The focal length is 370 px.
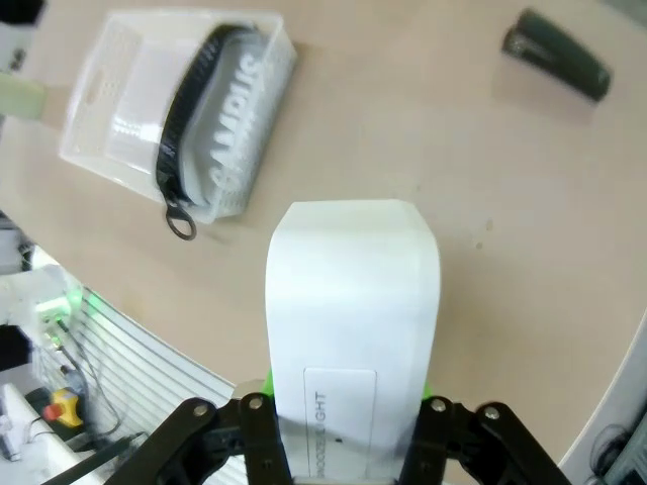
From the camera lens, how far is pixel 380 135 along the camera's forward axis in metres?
0.36

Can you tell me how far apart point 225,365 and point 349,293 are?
387 mm

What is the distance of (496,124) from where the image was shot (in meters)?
0.32

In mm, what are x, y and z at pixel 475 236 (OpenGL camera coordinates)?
(148, 13, -338)

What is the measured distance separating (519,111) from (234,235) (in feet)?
1.11

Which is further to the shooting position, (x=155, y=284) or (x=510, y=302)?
(x=155, y=284)

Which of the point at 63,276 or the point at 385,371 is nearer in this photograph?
the point at 385,371

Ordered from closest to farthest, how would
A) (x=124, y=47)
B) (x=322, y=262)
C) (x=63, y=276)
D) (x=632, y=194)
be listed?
(x=322, y=262) < (x=632, y=194) < (x=124, y=47) < (x=63, y=276)

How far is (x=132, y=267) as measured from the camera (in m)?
0.47

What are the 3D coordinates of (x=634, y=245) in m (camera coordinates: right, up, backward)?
(0.329, 0.005, -0.289)

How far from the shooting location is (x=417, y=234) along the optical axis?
0.317 feet

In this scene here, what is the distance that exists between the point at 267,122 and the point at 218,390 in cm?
47.1

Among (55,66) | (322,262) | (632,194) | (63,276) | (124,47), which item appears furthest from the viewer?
(63,276)

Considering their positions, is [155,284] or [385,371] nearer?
[385,371]

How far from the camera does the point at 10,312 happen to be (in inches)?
21.89

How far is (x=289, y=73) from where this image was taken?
14.63 inches

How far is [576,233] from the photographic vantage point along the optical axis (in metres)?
0.31

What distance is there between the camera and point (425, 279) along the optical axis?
92mm

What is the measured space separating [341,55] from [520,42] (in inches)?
7.61

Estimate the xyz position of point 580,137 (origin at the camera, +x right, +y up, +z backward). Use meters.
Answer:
(0.262, 0.114, -0.298)

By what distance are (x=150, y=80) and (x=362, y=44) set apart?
301 mm

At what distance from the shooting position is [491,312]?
0.34 meters

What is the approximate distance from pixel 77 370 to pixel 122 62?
680 millimetres
